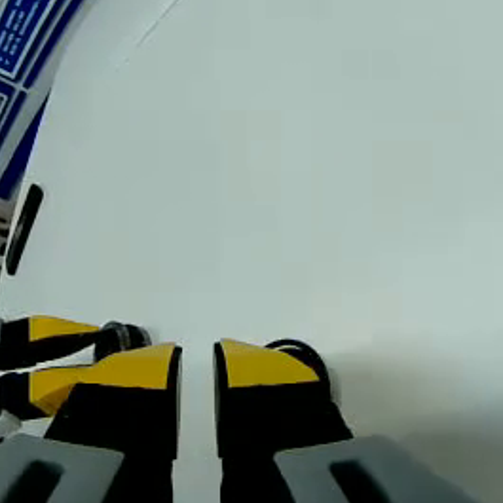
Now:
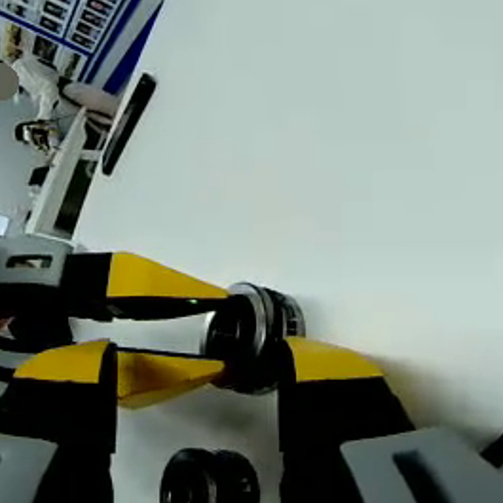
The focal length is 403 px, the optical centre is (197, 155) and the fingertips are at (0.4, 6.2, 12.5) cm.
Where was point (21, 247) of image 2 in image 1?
out of view
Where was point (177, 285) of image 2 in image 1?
[75, 329]
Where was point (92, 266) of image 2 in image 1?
[18, 328]
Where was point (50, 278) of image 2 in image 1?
out of view
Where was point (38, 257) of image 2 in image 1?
out of view
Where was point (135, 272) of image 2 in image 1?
[45, 326]
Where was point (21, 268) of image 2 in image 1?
out of view
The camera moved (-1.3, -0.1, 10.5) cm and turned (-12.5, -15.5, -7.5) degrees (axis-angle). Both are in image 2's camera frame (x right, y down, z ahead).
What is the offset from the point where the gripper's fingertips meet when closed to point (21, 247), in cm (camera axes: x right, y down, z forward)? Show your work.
Match in image 1: out of view, so can't triangulate
Depth ~ 16.7 cm
Right of the camera ~ -8.0 cm
Down from the camera ~ 4.2 cm
Offset = (right, down, depth) - fingertips = (-8.0, 4.2, 16.7) - (0.4, 6.2, 12.5) = (-8.4, -2.0, 4.2) cm
Between the fingers? no
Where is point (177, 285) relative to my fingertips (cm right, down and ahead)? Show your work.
Match in image 1: (75, 329)
Lens distortion: too large to triangulate
Depth ~ 14.5 cm
Right of the camera ~ -0.8 cm
Down from the camera ~ 4.9 cm
Offset = (right, down, depth) - fingertips = (-0.8, 4.9, 14.5) - (0.4, 6.2, 12.5) = (-1.2, -1.3, 2.0) cm
Between the fingers? no
